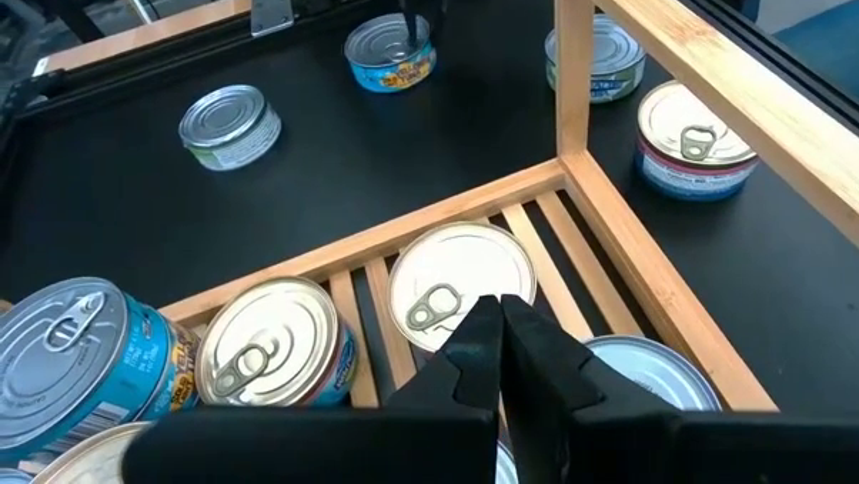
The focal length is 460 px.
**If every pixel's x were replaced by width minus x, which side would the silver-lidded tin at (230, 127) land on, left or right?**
right

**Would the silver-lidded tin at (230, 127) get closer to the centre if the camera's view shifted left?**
yes

